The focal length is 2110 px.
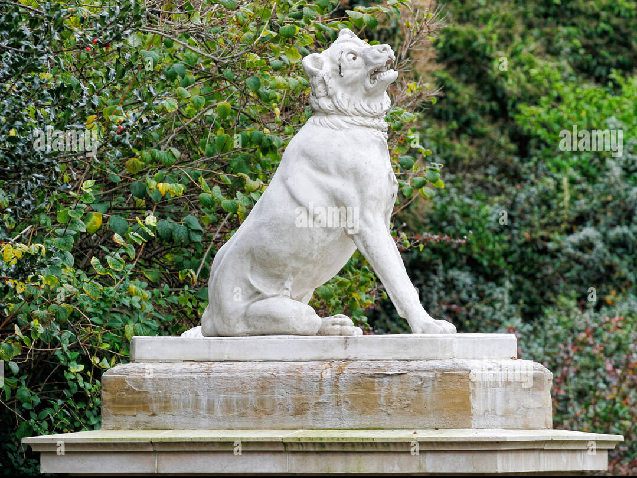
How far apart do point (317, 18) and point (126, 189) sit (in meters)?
2.28

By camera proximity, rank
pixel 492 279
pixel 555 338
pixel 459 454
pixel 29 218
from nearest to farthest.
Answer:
pixel 459 454
pixel 29 218
pixel 555 338
pixel 492 279

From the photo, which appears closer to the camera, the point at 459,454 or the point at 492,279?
the point at 459,454

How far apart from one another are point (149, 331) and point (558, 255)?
44.0 feet

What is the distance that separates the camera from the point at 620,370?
2323 cm

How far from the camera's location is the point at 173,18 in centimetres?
1870

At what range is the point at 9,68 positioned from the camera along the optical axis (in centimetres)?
1240

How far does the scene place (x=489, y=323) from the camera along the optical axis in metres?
27.6

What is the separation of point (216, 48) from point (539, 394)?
731cm

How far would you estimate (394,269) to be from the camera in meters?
11.9

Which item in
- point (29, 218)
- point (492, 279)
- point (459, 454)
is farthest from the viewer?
point (492, 279)

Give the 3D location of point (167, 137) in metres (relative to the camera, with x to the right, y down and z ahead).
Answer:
(-1.27, -0.86, 17.81)

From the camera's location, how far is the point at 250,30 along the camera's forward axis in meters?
17.3

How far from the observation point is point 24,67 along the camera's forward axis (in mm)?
12425

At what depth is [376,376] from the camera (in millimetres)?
11207

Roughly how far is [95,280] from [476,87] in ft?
50.6

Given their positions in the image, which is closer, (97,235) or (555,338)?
(97,235)

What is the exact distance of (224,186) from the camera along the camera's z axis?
60.5 feet

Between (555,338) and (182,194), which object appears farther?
(555,338)

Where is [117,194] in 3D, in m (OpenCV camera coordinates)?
(-1.71, -0.38, 17.95)

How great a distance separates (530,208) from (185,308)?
1202cm

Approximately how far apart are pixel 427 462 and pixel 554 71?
20.9m
